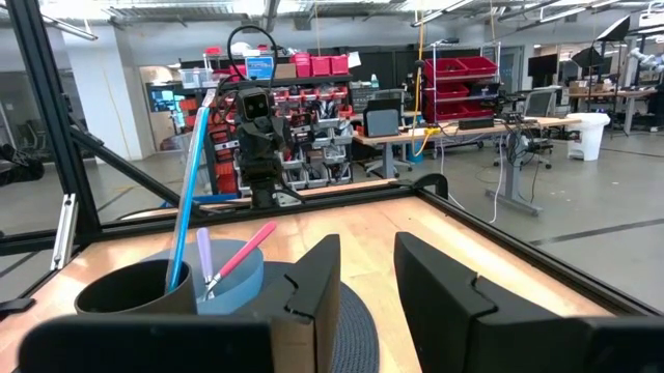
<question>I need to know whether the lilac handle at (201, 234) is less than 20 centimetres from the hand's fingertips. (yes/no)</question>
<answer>No</answer>
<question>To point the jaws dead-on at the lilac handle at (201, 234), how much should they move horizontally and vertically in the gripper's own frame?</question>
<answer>Left: 19.6 centimetres and down: 17.1 centimetres</answer>
